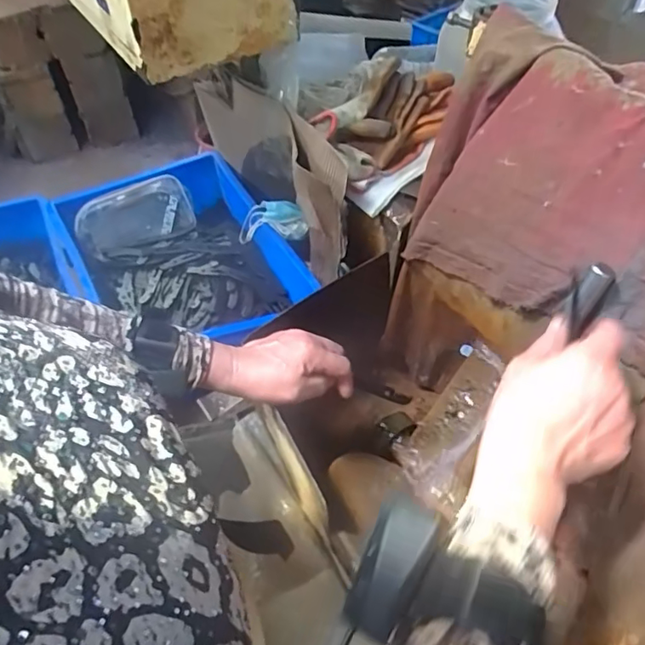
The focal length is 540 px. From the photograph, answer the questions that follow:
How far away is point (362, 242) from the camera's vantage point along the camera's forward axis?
30.23 inches

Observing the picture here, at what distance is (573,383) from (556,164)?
24.8 centimetres

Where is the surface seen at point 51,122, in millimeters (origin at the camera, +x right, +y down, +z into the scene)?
(-1049, -772, 2104)

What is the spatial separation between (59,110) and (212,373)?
1.986 meters

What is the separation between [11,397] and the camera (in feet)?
0.786

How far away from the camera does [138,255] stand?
89.3cm

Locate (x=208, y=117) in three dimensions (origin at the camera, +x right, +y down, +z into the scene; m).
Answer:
(-0.182, -0.328, 0.871)

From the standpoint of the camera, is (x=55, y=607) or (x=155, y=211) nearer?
(x=55, y=607)

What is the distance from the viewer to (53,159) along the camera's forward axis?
2182mm

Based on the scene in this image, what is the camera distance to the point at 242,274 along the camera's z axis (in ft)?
2.879

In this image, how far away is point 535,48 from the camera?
518 millimetres

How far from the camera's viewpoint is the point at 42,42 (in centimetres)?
192.0

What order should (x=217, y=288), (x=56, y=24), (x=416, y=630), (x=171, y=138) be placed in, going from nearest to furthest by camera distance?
(x=416, y=630), (x=217, y=288), (x=56, y=24), (x=171, y=138)

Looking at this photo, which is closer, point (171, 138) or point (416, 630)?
point (416, 630)

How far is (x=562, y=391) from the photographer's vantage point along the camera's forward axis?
0.335m

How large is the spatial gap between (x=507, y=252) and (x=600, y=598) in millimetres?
328

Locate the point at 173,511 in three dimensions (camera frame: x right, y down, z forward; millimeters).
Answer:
(-70, 89, 256)

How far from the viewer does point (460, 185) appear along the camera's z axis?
552mm

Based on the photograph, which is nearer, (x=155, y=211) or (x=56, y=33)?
(x=155, y=211)

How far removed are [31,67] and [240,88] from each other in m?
1.595

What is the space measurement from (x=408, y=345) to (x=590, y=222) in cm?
30.0

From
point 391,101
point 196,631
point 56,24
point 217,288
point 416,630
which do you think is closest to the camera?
point 196,631

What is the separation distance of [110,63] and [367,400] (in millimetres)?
1878
